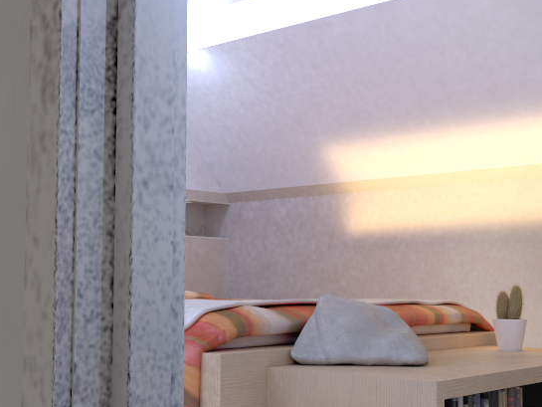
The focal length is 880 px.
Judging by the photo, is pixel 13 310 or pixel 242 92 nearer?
pixel 13 310

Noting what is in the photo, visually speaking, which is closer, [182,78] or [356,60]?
[182,78]

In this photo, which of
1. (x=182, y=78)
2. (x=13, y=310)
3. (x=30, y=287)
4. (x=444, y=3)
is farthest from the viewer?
(x=444, y=3)

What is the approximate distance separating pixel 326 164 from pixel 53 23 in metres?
5.18

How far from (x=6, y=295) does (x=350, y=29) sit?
4182 millimetres

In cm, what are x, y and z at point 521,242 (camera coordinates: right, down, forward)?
(154, 24, 541)

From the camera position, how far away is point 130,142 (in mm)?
1135

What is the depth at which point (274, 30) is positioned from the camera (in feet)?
18.6

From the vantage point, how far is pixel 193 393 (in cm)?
276

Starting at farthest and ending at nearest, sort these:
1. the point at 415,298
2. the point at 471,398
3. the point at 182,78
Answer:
the point at 415,298 > the point at 471,398 > the point at 182,78

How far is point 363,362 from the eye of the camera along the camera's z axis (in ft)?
9.59

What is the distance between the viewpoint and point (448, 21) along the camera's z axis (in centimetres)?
498

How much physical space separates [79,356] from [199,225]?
20.3ft

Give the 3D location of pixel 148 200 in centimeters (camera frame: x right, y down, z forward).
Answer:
(-16, 0, 115)

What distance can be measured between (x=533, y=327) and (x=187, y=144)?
2952mm

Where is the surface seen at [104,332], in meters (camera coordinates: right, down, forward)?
(-0.21, 0.16, 1.12)

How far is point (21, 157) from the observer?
146cm

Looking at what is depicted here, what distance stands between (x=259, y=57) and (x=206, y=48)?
43 cm

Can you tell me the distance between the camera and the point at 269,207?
22.4 ft

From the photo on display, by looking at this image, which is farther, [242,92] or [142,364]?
[242,92]

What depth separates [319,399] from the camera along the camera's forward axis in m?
2.73

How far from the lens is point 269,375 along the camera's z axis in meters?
2.87

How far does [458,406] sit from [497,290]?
293 cm
